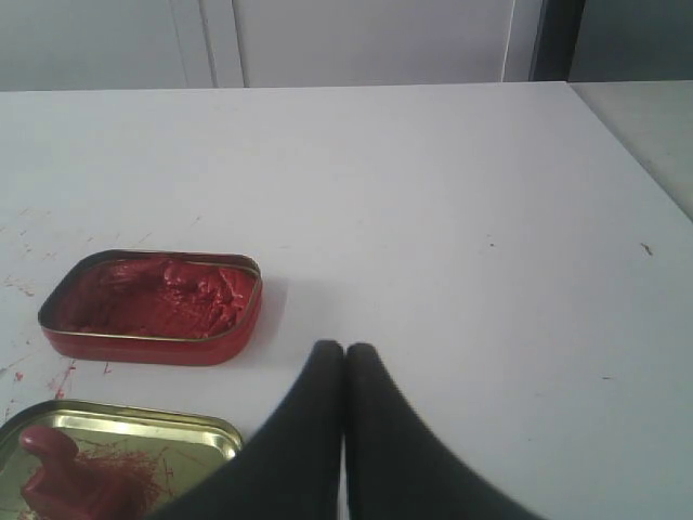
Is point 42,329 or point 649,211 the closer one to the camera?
point 42,329

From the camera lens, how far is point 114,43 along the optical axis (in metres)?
0.838

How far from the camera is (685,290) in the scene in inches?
14.05

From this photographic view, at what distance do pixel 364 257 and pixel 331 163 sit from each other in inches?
5.92

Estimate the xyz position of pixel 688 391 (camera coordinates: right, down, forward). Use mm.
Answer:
(188, 84, 295)

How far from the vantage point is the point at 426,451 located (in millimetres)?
73

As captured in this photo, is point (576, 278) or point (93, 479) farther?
point (576, 278)

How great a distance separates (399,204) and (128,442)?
0.273 m

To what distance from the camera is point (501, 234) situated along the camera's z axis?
41.6 cm

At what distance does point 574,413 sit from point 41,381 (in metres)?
0.301

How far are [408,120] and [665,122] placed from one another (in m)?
0.265

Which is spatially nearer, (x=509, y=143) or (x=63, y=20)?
(x=509, y=143)

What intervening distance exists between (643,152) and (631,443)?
1.110ft

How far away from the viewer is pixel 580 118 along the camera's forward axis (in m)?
0.569

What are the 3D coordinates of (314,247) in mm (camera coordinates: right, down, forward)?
(-24, 7, 413)

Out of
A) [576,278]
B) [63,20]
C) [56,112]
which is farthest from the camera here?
[63,20]

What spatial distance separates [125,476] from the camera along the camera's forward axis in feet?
0.869

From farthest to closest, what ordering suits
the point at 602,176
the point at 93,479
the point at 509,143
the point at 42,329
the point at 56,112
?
the point at 56,112
the point at 509,143
the point at 602,176
the point at 42,329
the point at 93,479

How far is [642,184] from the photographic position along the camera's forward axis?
462 mm

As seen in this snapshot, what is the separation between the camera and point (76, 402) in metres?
0.294

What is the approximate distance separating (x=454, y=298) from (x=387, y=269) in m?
0.054

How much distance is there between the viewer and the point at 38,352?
0.333 m

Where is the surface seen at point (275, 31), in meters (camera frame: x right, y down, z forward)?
(-0.105, -0.311, 0.810)
